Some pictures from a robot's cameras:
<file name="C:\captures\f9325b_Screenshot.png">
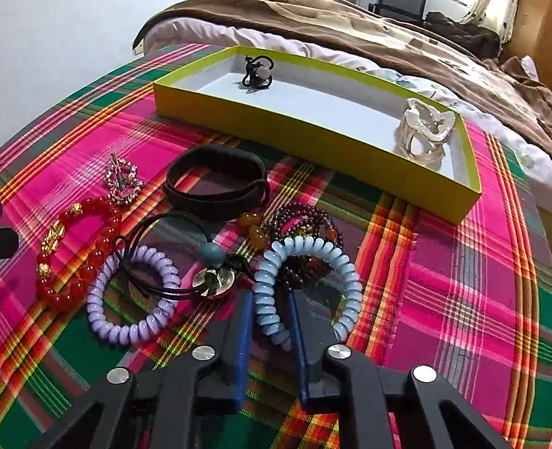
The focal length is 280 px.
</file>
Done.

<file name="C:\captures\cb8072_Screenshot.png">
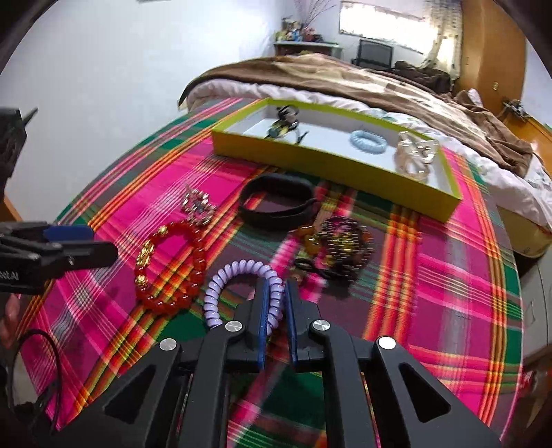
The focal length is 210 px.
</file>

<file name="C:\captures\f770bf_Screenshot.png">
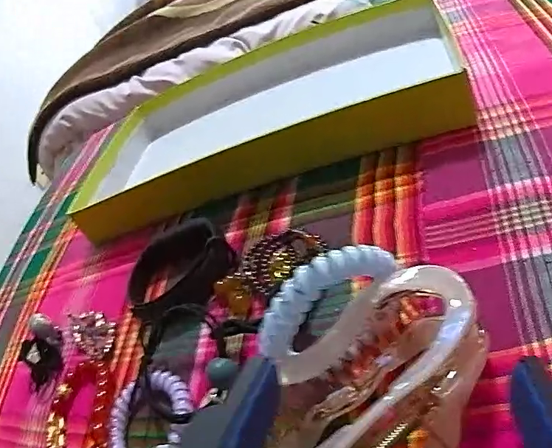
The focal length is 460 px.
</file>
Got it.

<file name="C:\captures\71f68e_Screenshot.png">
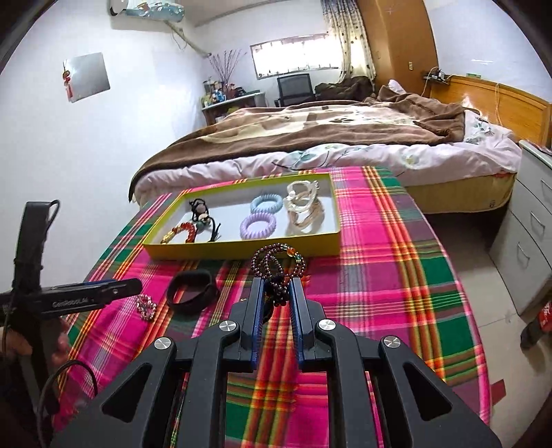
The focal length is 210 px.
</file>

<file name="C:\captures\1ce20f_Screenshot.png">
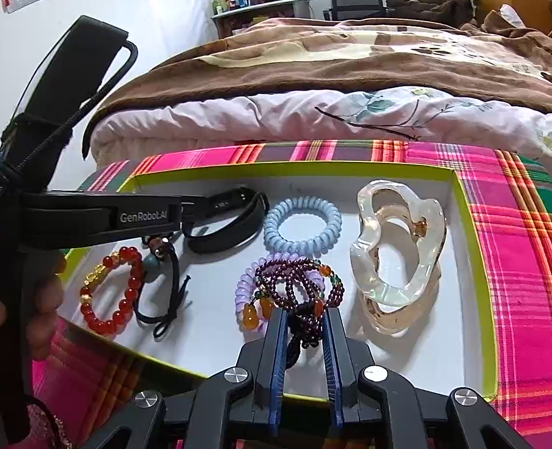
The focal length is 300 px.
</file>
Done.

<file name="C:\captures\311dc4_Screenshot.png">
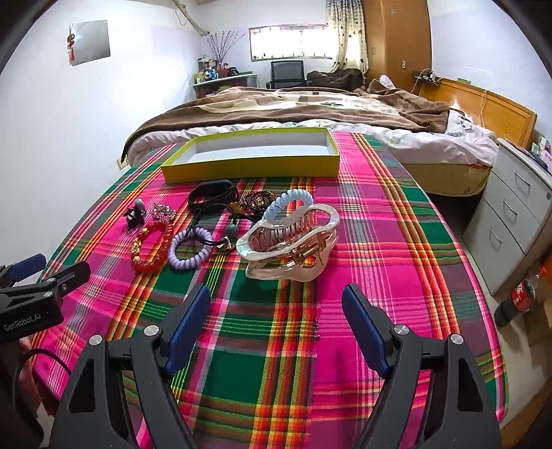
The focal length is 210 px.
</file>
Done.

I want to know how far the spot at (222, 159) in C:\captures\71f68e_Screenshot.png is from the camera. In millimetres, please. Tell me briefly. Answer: Somewhere near 783 millimetres.
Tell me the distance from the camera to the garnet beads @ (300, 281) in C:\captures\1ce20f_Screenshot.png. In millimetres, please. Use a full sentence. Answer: The camera is 142 millimetres from the garnet beads @ (300, 281) in C:\captures\1ce20f_Screenshot.png.
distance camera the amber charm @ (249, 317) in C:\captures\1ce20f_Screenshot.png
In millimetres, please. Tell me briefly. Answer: The depth is 138 millimetres.
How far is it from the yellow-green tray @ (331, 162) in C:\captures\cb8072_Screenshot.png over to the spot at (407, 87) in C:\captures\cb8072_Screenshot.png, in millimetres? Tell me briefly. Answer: It comes to 1735 millimetres.
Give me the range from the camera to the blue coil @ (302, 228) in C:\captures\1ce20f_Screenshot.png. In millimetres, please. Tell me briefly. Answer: 206 millimetres or so.
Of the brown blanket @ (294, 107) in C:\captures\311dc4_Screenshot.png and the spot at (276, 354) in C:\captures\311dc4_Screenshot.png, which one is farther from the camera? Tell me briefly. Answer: The brown blanket @ (294, 107) in C:\captures\311dc4_Screenshot.png.
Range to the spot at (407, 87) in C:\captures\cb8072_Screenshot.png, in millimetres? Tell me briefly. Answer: I'd say 1131 millimetres.
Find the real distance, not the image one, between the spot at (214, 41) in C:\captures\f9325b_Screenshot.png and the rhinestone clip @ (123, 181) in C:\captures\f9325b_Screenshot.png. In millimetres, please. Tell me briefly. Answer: It comes to 662 millimetres.
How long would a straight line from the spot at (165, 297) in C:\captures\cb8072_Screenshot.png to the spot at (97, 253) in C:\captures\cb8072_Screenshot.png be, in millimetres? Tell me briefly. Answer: 58 millimetres
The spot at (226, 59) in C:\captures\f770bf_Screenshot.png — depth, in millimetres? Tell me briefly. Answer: It's about 738 millimetres away.
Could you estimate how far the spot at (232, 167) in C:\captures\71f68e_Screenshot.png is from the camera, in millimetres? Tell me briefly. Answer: Looks like 727 millimetres.
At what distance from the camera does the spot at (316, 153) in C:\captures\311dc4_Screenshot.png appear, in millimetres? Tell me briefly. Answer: It's about 359 millimetres away.
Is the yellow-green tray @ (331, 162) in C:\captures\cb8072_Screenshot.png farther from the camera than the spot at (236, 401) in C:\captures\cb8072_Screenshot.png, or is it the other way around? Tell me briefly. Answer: The yellow-green tray @ (331, 162) in C:\captures\cb8072_Screenshot.png is more distant.
